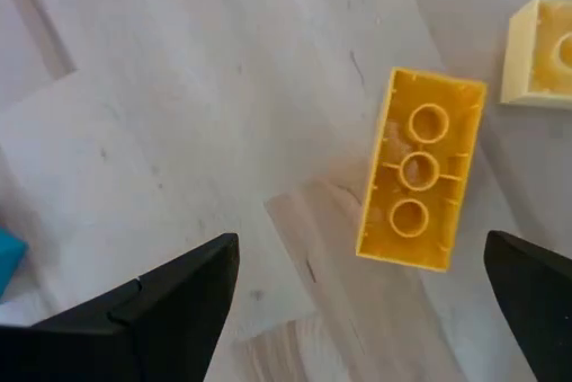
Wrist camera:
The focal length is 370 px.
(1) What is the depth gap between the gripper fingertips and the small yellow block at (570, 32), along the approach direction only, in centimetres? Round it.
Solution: Along the gripper's pointing direction, the small yellow block at (570, 32) lies ahead of the fingertips by 3 centimetres.
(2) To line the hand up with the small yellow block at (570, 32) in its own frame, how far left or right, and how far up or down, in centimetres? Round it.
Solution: In the gripper's frame, pointing the fingers straight at the small yellow block at (570, 32) calls for a shift of 7 centimetres right and 6 centimetres up.
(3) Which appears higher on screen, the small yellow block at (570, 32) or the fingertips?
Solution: The small yellow block at (570, 32) is higher in the picture.
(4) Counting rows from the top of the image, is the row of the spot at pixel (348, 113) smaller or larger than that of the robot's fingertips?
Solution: The row number is smaller for the spot at pixel (348, 113).
